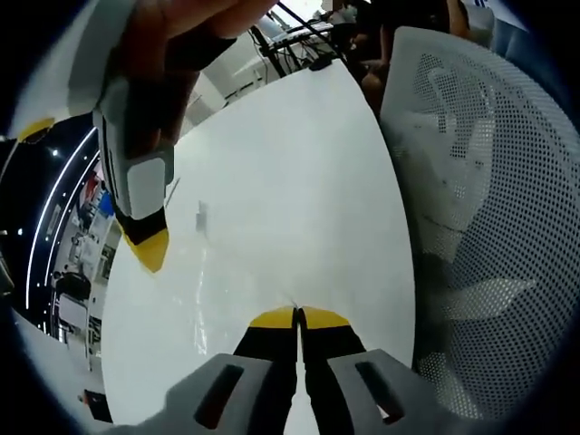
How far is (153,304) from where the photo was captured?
31.9 centimetres

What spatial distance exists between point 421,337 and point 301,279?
5.82 inches

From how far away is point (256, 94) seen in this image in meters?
0.658

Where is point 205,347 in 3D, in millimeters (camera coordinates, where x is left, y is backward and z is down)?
(131, -213, 186)

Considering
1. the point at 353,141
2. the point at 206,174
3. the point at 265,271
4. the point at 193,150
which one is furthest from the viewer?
the point at 193,150

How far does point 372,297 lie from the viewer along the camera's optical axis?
16.3 cm

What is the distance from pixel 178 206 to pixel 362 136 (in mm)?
481

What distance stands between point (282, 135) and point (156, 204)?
1.142 ft

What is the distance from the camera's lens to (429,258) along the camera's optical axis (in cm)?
16.1

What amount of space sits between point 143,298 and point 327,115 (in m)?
0.618

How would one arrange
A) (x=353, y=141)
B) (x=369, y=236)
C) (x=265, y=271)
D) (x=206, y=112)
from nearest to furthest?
(x=369, y=236) < (x=265, y=271) < (x=353, y=141) < (x=206, y=112)

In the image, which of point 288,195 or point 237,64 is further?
point 237,64

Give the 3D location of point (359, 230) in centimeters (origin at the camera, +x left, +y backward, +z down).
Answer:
(-7.0, -20.3, 1.1)

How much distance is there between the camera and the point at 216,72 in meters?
3.322

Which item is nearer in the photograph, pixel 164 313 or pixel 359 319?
pixel 359 319

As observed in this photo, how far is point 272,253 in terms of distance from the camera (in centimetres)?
24.2

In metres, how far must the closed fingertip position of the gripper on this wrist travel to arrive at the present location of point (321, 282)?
0.078

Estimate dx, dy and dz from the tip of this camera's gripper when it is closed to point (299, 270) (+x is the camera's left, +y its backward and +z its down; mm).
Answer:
(-7, -89, 6)

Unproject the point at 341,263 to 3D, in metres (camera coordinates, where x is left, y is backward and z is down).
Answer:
(-0.048, -0.195, 0.045)

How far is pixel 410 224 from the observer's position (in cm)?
19.6

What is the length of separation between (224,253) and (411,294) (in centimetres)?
25.9

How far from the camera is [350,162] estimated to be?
0.841ft

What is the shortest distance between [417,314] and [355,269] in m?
0.084

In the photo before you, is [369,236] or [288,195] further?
[288,195]

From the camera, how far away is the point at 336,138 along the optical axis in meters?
0.296

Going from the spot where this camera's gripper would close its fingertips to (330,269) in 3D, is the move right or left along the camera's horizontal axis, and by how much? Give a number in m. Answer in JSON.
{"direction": "right", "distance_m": 0.040}

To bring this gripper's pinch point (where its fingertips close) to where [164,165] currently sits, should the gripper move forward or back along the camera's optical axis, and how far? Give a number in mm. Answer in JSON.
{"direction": "back", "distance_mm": 54}
